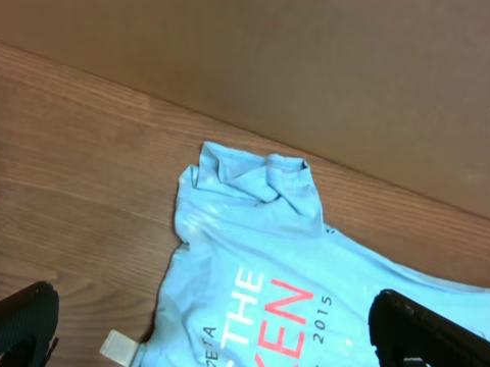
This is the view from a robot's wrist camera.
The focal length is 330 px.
Does pushing the gripper 400mm ahead make its fingertips undershoot the small white tag? Answer yes or no. Answer: no
Which vertical direction in the image should the gripper move in to avoid contact with the small white tag? Answer: up
So in this frame, is the gripper off to the right or the left of the small white tag? Answer: right
